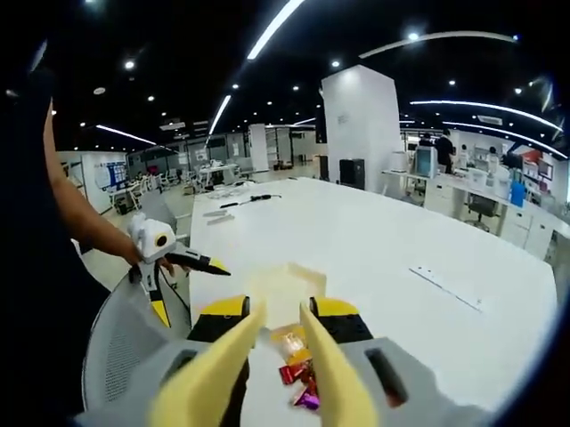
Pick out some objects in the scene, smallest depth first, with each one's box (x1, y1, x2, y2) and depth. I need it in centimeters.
- red wrapped candy: [279, 366, 296, 385], 21.7 cm
- beige tray: [246, 262, 327, 330], 44.0 cm
- gray mesh chair: [140, 190, 191, 246], 127.8 cm
- black speaker: [339, 159, 365, 190], 273.0 cm
- black speaker: [319, 156, 330, 181], 373.2 cm
- gray mesh chair: [235, 157, 255, 178], 594.2 cm

